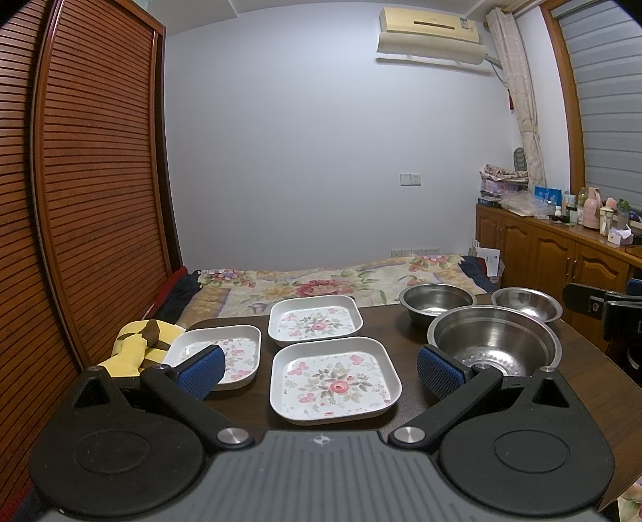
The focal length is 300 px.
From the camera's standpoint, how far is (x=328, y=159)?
2111mm

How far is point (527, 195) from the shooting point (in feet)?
5.74

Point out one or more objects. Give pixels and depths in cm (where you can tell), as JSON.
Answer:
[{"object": "yellow-and-brown soft toy", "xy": [134, 345], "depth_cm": 53.7}, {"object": "dark wooden table", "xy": [582, 374]}]

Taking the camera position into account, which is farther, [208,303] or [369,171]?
[369,171]

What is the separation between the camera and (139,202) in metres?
1.04

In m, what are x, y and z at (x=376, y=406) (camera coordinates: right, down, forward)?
(0.058, 0.144, 0.311)

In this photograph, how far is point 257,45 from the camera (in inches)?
69.96

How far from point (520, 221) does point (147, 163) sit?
2.15 metres

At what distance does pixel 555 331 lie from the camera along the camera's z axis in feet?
1.29

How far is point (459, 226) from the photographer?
2.28 meters

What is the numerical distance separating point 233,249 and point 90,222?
1590mm

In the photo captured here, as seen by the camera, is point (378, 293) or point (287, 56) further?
point (287, 56)

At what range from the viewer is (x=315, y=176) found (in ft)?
7.05

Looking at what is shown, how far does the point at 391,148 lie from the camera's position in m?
2.08

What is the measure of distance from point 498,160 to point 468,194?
44.2 centimetres

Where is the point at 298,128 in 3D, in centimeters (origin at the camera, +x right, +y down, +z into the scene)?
(-19.6, -111.8, 202.5)

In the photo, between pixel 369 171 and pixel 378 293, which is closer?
pixel 378 293

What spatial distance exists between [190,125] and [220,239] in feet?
3.24
